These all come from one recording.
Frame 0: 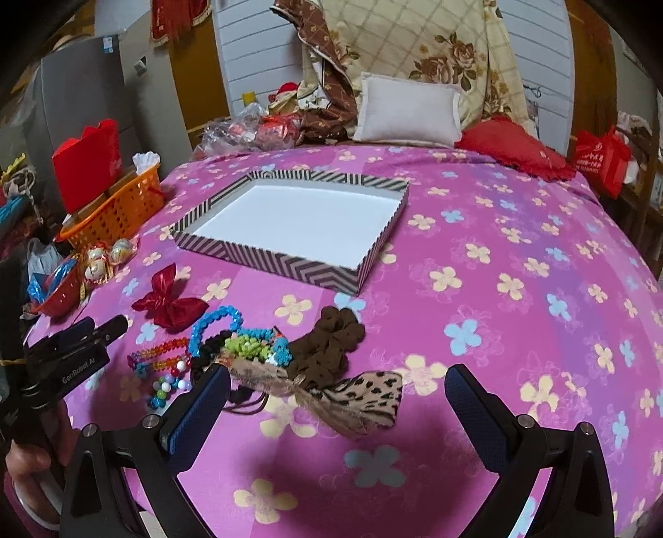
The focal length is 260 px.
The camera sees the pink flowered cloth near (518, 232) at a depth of 12.5 inches.
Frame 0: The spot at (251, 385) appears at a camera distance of 7.4 inches.
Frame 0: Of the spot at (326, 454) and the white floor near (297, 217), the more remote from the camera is the white floor near (297, 217).
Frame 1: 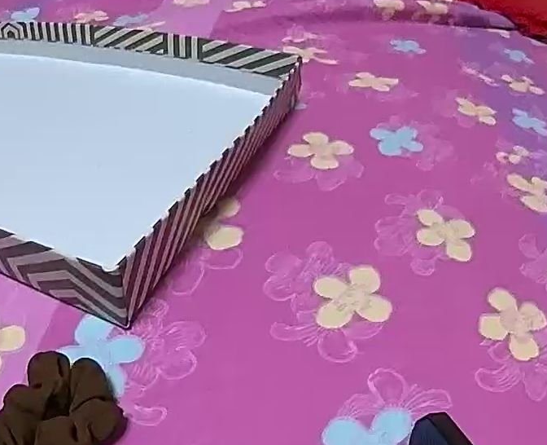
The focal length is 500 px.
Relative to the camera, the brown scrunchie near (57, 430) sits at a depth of 5.8 inches.
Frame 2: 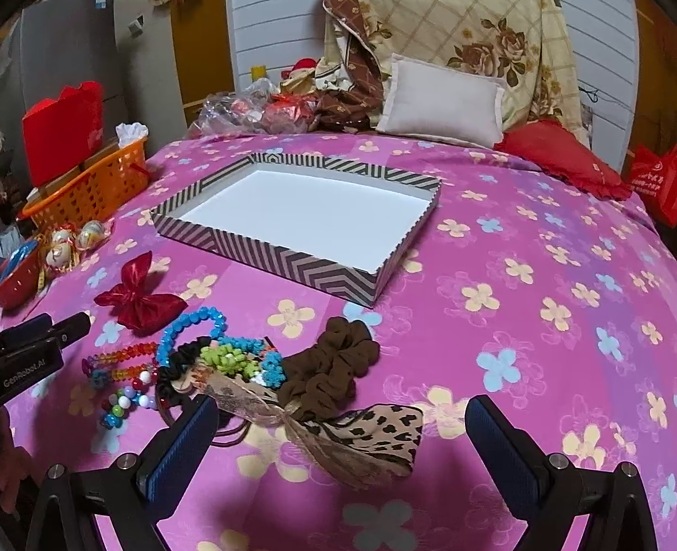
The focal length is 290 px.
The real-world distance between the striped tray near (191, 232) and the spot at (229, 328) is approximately 5.7 inches.
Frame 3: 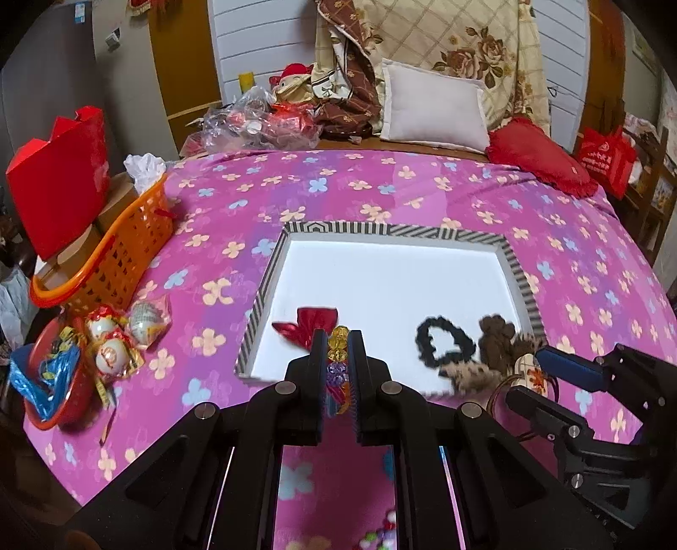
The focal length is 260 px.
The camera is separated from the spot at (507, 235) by 15.3 inches.
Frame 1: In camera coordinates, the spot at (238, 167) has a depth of 10.8 inches.
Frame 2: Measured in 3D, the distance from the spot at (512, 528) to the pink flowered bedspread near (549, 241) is 13.7 inches.
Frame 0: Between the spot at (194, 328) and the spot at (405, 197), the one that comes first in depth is the spot at (194, 328).
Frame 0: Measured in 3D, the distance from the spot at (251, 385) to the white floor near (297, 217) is 10.7 inches.
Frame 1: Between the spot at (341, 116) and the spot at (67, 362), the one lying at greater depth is the spot at (341, 116).
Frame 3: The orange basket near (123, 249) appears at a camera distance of 12.1 inches.
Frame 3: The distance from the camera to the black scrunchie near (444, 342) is 10.4 inches.
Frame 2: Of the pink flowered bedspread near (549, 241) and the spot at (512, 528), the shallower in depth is the spot at (512, 528).
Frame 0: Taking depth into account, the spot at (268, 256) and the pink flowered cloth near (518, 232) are 14.5 inches apart.
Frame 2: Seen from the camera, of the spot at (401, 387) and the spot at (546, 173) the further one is the spot at (546, 173).
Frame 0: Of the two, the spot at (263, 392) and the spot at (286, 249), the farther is the spot at (286, 249).
